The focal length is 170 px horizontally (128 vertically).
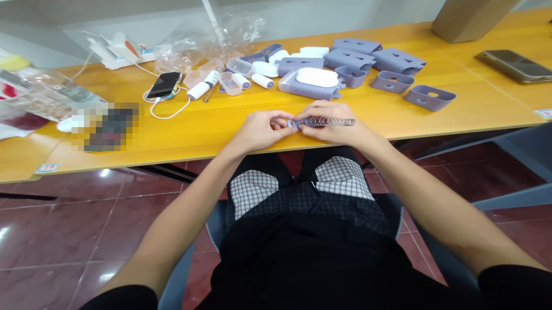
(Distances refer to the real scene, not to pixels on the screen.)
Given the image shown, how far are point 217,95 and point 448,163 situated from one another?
1.477 metres

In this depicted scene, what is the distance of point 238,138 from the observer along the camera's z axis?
27.3 cm

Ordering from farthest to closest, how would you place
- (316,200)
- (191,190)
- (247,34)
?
(247,34) > (316,200) > (191,190)

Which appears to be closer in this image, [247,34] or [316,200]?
[316,200]

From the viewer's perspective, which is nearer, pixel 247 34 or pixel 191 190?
pixel 191 190

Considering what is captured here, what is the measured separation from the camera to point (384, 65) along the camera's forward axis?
39.6cm

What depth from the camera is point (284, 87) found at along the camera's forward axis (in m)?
0.383

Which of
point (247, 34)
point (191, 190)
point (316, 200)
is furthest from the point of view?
point (247, 34)

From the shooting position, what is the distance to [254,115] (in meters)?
0.277

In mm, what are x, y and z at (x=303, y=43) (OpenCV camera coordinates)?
(82, -444, 463)

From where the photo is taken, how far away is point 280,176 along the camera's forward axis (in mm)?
581

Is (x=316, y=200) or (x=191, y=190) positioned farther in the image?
(x=316, y=200)

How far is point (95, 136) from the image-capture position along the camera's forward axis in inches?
14.60

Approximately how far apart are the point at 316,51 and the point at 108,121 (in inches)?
23.28

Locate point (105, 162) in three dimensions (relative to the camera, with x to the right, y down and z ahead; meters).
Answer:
(-0.376, 0.022, 0.373)

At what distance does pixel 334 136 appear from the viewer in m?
0.277

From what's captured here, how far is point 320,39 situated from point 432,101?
38.5cm

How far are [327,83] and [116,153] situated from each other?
51.5 centimetres

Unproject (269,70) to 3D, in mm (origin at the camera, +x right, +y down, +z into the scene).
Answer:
(-18, -314, 437)

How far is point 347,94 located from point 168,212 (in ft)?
1.546

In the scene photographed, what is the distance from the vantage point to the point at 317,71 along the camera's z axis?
343mm

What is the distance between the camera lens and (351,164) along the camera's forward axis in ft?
1.574

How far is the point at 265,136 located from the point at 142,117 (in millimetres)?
380
